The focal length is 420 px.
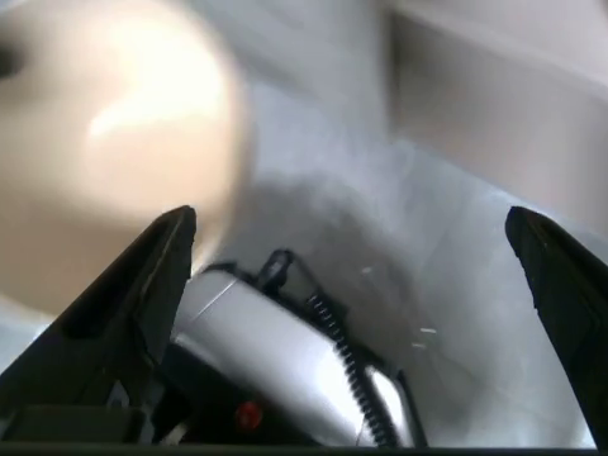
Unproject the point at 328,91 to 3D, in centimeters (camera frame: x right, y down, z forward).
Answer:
(2.7, -14.5, 44.1)

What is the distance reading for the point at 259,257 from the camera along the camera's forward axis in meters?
0.703

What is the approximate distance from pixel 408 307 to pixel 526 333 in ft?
0.560

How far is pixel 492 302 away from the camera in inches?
23.64

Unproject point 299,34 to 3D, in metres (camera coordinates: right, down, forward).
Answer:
(-0.003, -0.155, 0.331)

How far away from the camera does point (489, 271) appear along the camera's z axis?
0.605 metres

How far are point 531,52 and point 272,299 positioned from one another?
32.8 cm

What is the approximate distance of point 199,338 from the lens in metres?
0.465

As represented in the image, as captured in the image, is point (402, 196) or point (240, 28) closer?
point (240, 28)

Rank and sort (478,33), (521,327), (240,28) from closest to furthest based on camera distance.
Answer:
1. (478,33)
2. (240,28)
3. (521,327)

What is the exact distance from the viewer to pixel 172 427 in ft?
1.709

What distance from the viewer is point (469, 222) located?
618mm

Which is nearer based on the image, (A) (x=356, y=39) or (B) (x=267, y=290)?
(A) (x=356, y=39)

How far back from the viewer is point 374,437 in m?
0.405

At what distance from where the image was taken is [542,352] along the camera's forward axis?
1.894 ft

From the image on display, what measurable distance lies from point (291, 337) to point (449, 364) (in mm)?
302

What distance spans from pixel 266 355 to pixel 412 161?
1.243ft

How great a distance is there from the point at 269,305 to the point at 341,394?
11.6 cm

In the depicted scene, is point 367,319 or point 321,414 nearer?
point 321,414

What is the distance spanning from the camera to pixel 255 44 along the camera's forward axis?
0.425 m

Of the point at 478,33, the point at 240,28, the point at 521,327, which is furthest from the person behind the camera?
the point at 521,327

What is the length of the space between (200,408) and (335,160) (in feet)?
1.348

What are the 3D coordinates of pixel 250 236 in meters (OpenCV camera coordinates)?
(-0.090, 0.014, 0.709)
